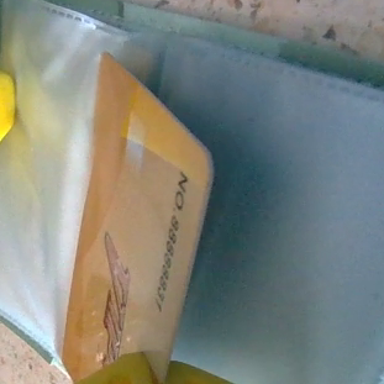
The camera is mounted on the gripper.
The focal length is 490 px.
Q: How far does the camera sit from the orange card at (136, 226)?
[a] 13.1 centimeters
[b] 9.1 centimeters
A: [b]
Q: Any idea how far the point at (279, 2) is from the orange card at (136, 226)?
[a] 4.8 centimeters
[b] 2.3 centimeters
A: [a]
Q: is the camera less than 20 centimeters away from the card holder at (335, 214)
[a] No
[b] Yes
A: [b]
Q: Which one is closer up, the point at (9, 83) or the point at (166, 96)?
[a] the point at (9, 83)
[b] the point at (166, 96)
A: [b]
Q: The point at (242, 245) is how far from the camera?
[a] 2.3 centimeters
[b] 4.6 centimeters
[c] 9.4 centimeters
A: [c]
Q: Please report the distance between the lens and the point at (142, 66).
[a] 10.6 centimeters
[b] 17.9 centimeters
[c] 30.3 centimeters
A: [a]
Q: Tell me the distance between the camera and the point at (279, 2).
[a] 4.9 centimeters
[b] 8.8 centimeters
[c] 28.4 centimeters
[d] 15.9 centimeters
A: [b]
